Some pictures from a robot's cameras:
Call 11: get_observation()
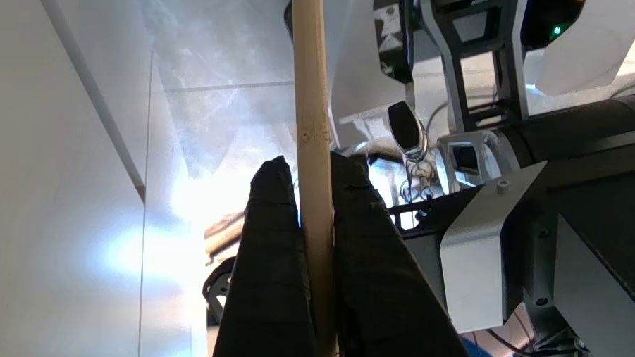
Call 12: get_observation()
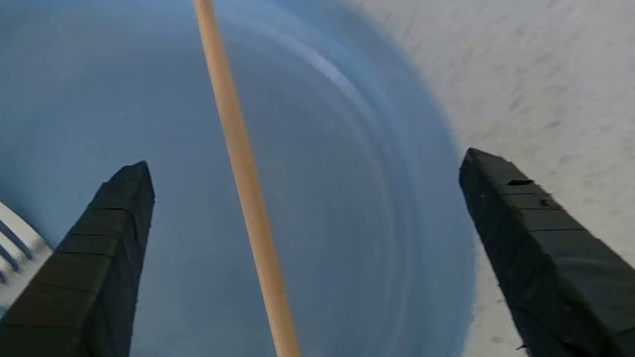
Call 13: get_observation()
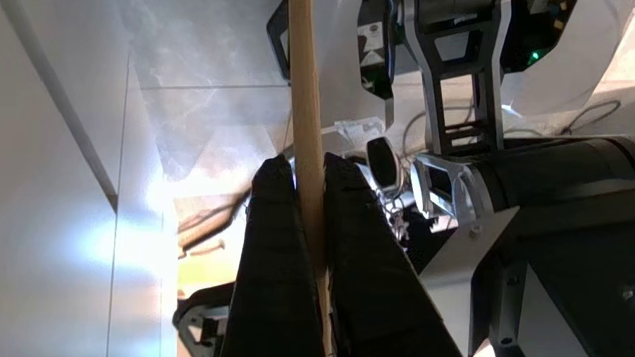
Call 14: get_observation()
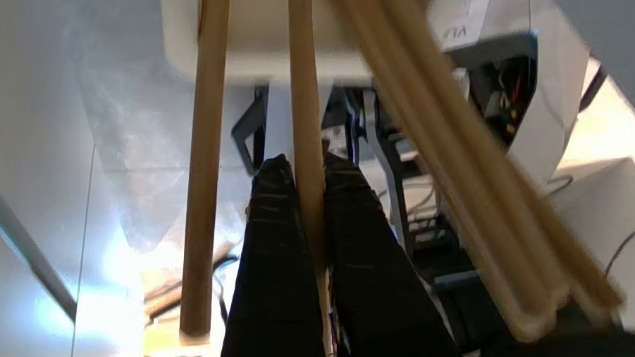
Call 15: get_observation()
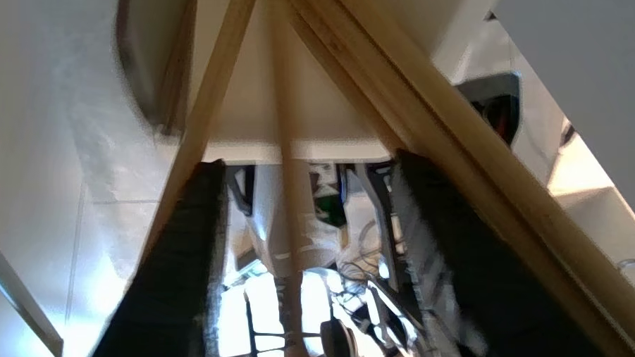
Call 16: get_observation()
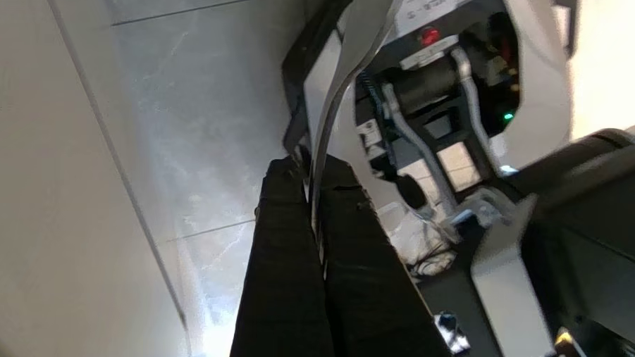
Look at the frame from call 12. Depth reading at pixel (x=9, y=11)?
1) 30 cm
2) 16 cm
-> 2
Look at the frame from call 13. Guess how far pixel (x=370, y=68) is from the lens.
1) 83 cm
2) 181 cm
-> 1
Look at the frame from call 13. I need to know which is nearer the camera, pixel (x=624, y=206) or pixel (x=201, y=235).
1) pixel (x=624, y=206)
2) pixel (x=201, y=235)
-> 1
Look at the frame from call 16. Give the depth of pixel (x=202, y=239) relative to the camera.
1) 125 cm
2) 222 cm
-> 1
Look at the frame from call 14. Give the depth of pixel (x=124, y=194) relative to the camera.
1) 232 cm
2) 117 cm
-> 2
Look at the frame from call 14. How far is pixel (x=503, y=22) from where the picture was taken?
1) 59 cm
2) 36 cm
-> 1
